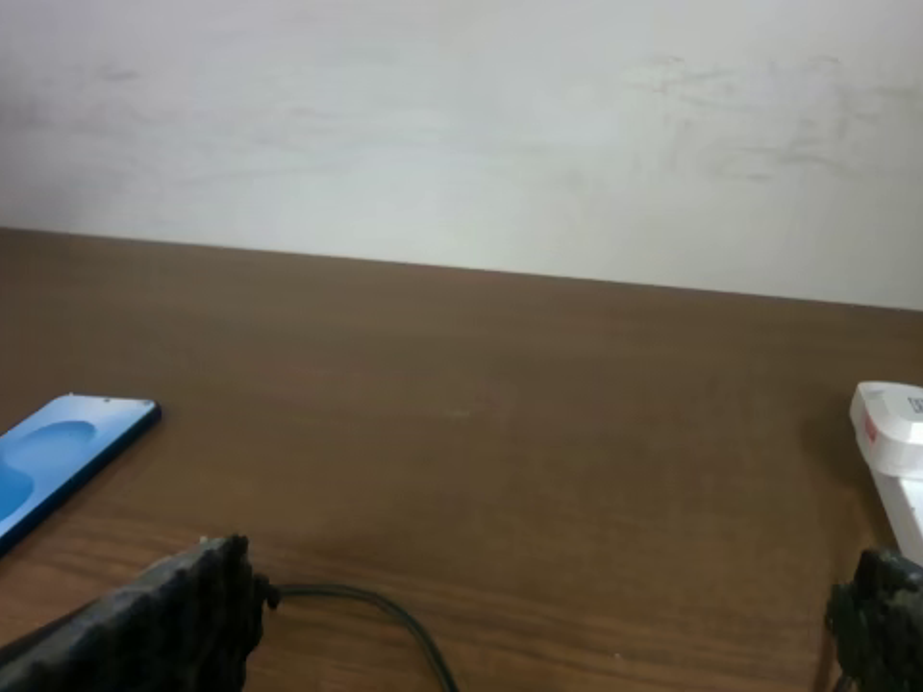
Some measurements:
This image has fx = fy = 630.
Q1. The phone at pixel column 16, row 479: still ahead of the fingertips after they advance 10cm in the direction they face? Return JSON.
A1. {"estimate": true}

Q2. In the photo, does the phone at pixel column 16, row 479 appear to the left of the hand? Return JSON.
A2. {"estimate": true}

